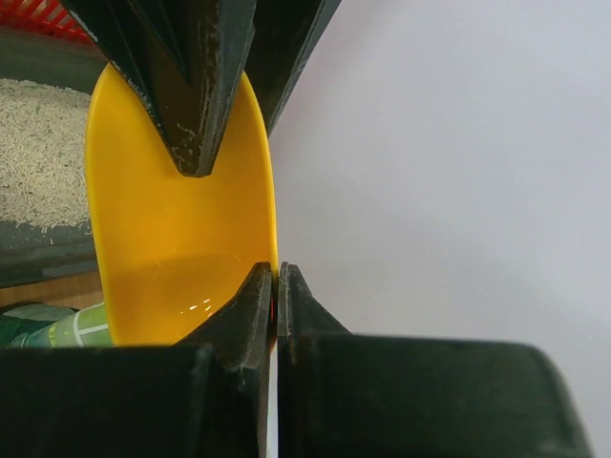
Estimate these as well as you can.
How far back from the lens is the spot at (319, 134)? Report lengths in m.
0.595 metres
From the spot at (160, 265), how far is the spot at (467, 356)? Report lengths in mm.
134 millimetres
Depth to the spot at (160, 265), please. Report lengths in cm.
15.1 centimetres
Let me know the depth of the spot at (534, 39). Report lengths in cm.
46.4 centimetres
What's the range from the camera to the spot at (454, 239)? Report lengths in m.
0.511 metres
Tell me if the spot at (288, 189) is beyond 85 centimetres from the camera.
No
